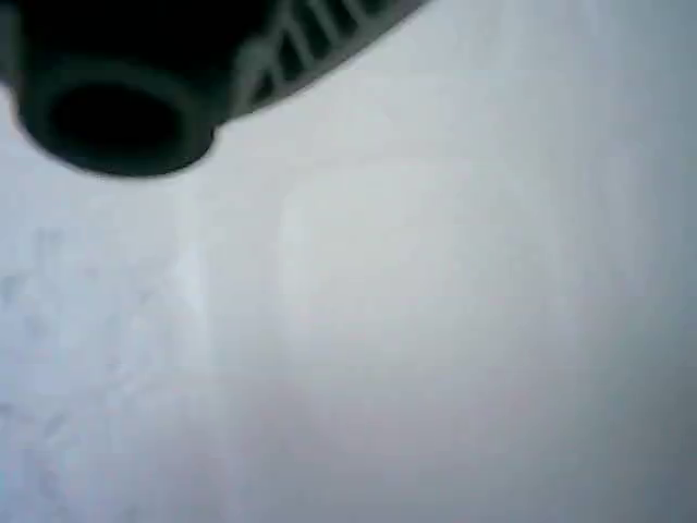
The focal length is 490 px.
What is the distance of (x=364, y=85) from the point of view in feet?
0.647

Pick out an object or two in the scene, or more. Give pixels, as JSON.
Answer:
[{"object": "black sleeve", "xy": [110, 126]}]

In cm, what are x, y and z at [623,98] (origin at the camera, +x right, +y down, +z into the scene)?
(11.2, -6.2, 19.8)

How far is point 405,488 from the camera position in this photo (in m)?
0.243

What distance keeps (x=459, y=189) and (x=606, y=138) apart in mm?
62

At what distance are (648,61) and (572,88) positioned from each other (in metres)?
0.031

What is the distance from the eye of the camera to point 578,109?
199mm

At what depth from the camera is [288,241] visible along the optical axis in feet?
0.700

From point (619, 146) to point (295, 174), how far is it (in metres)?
0.133

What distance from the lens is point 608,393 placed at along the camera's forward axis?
0.230 m

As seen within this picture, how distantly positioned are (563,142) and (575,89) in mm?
20

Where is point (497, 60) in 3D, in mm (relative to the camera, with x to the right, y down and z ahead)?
(61, -76, 195)

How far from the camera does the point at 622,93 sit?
0.198m

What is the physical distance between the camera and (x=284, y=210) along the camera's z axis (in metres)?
0.210

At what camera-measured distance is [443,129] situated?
0.201 meters
